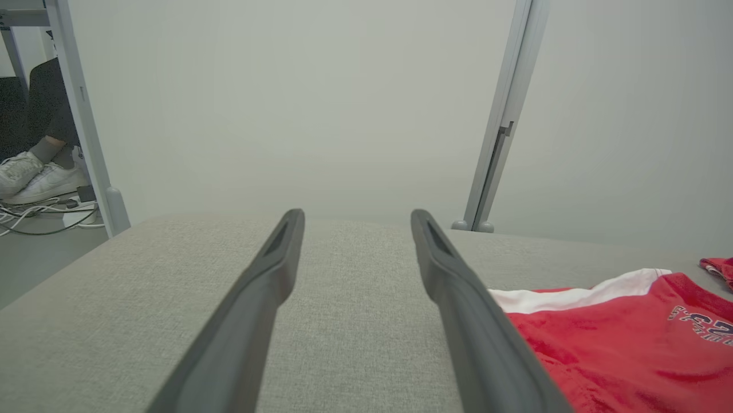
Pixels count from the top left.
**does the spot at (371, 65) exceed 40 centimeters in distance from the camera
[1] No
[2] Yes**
2

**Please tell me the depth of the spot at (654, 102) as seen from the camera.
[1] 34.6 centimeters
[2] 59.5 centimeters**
2

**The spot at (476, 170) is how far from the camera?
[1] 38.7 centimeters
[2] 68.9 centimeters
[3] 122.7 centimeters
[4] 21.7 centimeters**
2

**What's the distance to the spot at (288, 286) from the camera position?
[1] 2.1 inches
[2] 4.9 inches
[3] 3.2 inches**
3

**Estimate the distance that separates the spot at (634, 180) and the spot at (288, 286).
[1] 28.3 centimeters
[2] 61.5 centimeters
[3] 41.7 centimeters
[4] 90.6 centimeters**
4

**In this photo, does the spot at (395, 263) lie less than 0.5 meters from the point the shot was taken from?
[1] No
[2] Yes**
2

